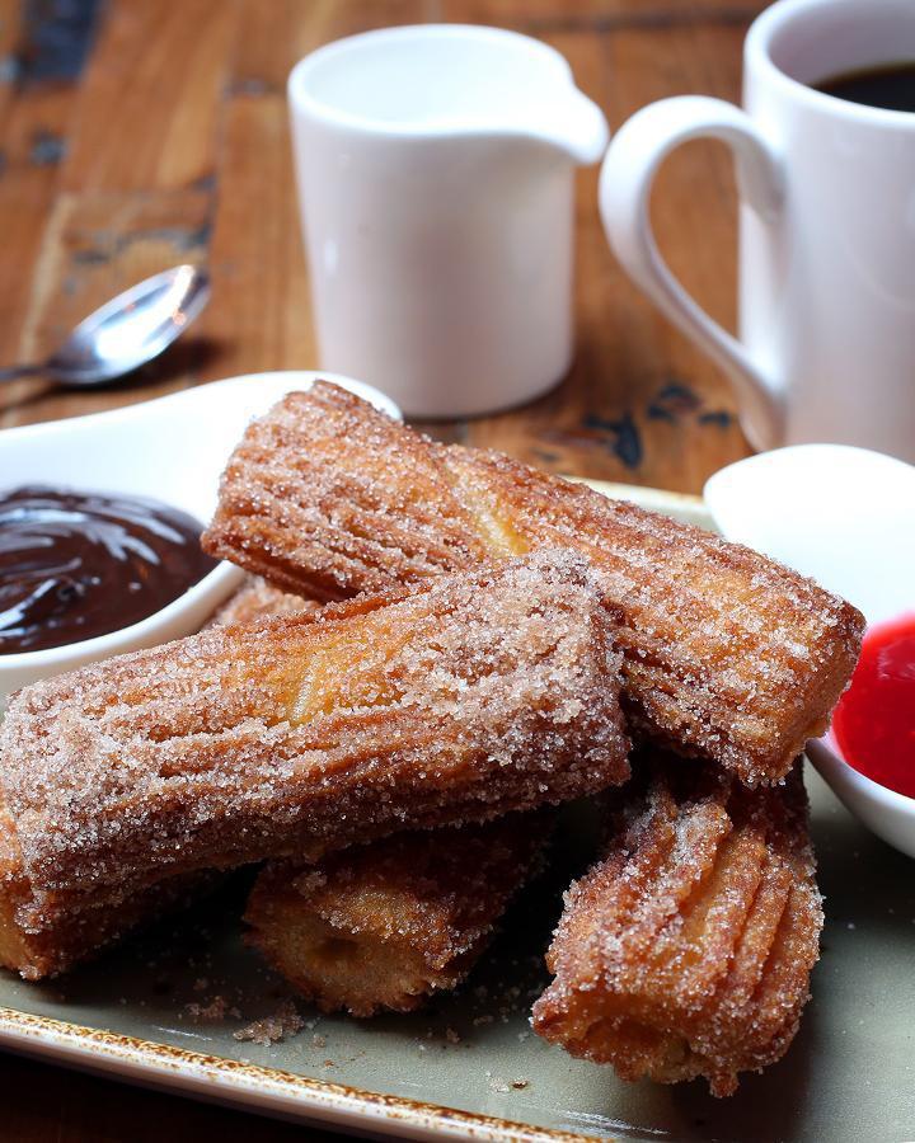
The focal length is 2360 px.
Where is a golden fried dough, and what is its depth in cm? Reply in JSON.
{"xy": [473, 504], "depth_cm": 39.2}
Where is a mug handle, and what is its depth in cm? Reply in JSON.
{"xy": [642, 245], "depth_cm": 47.4}
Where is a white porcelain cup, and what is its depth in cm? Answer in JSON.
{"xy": [441, 211], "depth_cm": 50.0}
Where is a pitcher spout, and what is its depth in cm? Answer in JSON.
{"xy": [573, 127], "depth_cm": 49.0}
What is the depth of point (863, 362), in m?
0.475
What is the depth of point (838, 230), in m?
0.465
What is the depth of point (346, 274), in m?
0.516
